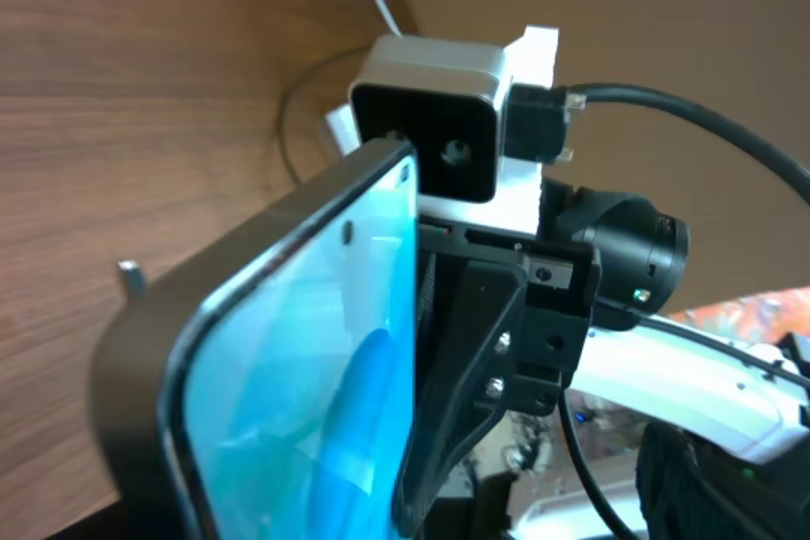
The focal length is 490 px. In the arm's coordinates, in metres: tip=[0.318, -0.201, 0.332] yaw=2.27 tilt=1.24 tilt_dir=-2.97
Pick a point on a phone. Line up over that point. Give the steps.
Phone: at (272, 324)
Spot straight below the gripper: (391, 450)
Offset right in the image ≈ -0.053 m
Offset up in the image ≈ 0.004 m
Image right, in the arm's axes = (cos(yaw), sin(yaw)) = (cos(2.27), sin(2.27)) = (-0.644, 0.765)
Image up, in the arm's axes = (-sin(yaw), cos(yaw)) = (-0.765, -0.644)
Move = offset right · image right + offset up · image up = -0.053 · (-0.644, 0.765) + 0.004 · (-0.765, -0.644) = (0.031, -0.043) m
Target = tip + move = (0.318, -0.201) + (0.031, -0.043) = (0.349, -0.244) m
Distance to move = √(0.031² + (-0.043)²) = 0.053 m
Lined up before the move (within 0.02 m)? 0.053 ≥ 0.02, so no
